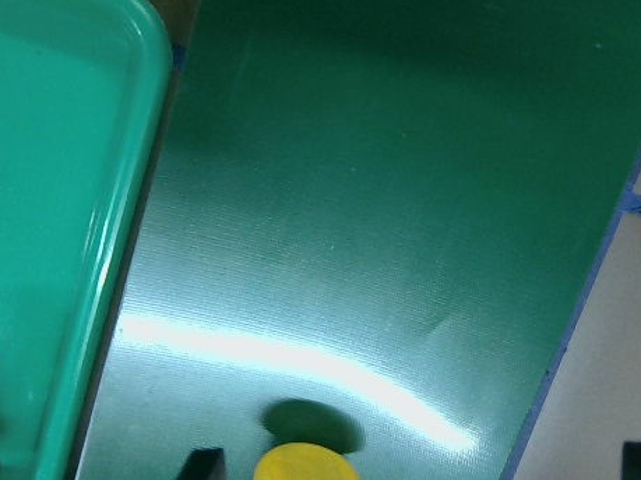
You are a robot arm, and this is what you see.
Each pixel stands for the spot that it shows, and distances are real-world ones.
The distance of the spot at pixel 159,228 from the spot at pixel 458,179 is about 10.0 cm.
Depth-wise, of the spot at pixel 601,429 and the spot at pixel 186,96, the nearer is the spot at pixel 186,96.
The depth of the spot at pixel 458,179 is 21.3 cm.
